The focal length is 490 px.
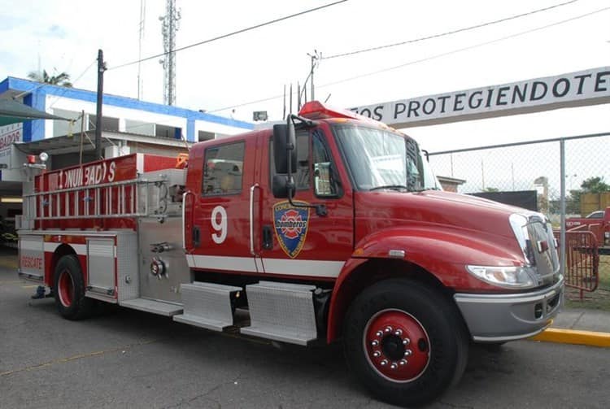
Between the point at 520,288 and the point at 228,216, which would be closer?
the point at 520,288

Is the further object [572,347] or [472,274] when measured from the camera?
[572,347]

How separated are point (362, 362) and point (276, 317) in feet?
3.29

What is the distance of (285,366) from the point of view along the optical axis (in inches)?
201

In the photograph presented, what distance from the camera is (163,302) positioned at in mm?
6105

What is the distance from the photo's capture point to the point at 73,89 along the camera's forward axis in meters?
24.0

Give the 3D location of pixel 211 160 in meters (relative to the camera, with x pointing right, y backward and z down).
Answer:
(-1.09, -5.66, -0.51)

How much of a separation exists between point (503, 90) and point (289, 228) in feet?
18.6

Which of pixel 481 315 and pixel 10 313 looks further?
pixel 10 313

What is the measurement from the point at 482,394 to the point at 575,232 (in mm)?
4837

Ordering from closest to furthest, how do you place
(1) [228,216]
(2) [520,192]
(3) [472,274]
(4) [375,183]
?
1. (3) [472,274]
2. (4) [375,183]
3. (1) [228,216]
4. (2) [520,192]

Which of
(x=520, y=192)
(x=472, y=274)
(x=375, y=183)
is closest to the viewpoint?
(x=472, y=274)

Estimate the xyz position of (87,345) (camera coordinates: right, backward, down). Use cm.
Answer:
(-267, -600, 172)

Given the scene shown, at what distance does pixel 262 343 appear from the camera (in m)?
6.04

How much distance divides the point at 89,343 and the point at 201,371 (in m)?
1.94

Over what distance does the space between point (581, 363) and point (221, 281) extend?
3923 mm

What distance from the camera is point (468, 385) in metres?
4.36

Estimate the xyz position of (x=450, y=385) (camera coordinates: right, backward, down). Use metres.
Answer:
(1.11, -3.72, 1.37)

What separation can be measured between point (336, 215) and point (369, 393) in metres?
1.56

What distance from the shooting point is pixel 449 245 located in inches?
148

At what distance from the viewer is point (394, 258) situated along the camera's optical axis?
3.93 metres

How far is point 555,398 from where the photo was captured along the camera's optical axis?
408cm

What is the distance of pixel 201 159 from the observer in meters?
5.76
